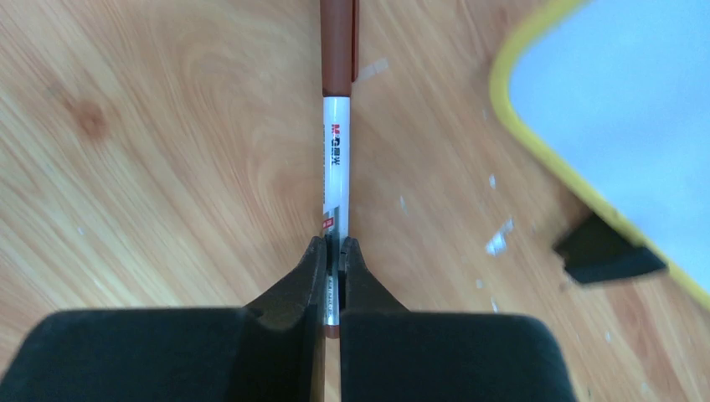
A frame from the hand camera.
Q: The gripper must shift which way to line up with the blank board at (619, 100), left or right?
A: Right.
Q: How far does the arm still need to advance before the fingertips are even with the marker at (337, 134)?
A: Approx. 1.7 centimetres.
